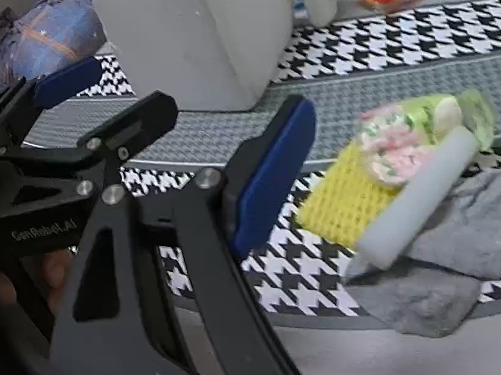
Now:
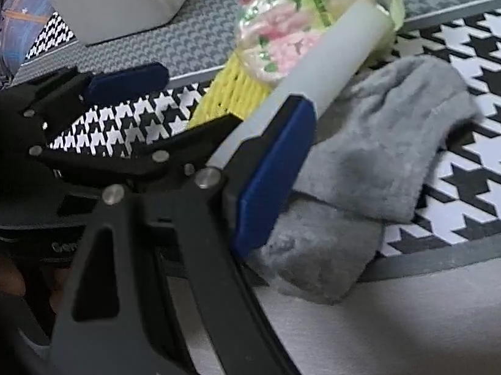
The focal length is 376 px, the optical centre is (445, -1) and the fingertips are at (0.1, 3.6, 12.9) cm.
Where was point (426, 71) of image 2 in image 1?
out of view
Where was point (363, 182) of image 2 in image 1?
[469, 253]
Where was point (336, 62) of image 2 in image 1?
[447, 173]
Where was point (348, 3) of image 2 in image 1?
[448, 129]
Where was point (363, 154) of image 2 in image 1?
[467, 235]
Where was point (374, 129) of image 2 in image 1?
[471, 218]
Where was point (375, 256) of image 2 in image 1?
[476, 302]
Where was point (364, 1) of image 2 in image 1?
[460, 128]
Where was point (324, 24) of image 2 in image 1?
[430, 142]
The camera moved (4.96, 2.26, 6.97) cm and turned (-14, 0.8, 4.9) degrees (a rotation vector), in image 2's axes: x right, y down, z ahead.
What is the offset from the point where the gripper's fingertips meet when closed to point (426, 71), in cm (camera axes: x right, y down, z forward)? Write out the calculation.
Match in image 1: out of view, so can't triangulate
Depth by eye: about 15.8 cm
Right of the camera = (x - centre x) * depth / focal length = (426 - 445) * 15.8 / 376 = -0.8 cm
Down from the camera = (y - centre y) * depth / focal length = (71 - (-1)) * 15.8 / 376 = 3.0 cm
From the fingertips = (right, down, depth) - fingertips = (-0.8, 3.0, 15.8) - (0.1, 3.6, 12.9) = (-0.9, -0.6, 2.9) cm
Would closing now pinch that exact spot? no
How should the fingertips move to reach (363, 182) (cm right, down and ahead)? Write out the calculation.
Match in image 1: (469, 253)
Lens distortion: too large to triangulate
Depth by eye: about 12.2 cm
Right of the camera: about -3.0 cm
Down from the camera: about 6.6 cm
From the fingertips = (right, down, depth) - fingertips = (-3.0, 6.6, 12.2) - (0.1, 3.6, 12.9) = (-3.1, 3.0, -0.7) cm
Would closing now pinch that exact spot? no
